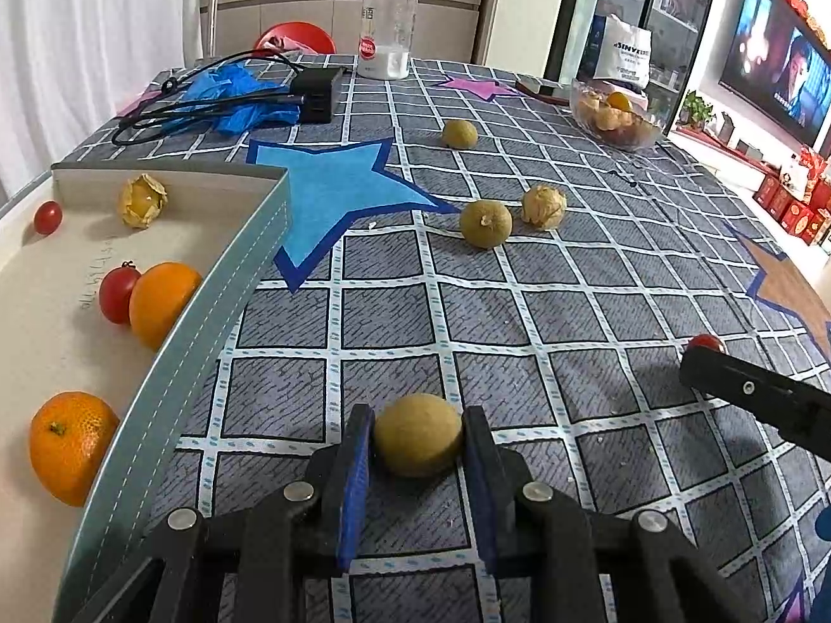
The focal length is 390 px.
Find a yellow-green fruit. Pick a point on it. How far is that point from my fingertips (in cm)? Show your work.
Where the fingertips would meet: at (415, 423), depth ~ 13.1 cm
Yellow-green fruit: at (418, 435), depth ~ 10.5 cm
Ahead = object depth - fingertip depth = 10.5 - 13.1 = -2.6 cm
Right of the fingertips ~ 0.1 cm
Down from the fingertips ~ -0.3 cm
Total distance = sqrt(ahead**2 + right**2 + down**2) = sqrt((-2.6)**2 + 0.1**2 + (-0.3)**2) = 2.6 cm
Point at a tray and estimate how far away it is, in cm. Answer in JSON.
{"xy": [223, 295], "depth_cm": 13.4}
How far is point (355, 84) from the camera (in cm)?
39.9
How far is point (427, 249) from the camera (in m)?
0.193
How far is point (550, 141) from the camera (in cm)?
33.7
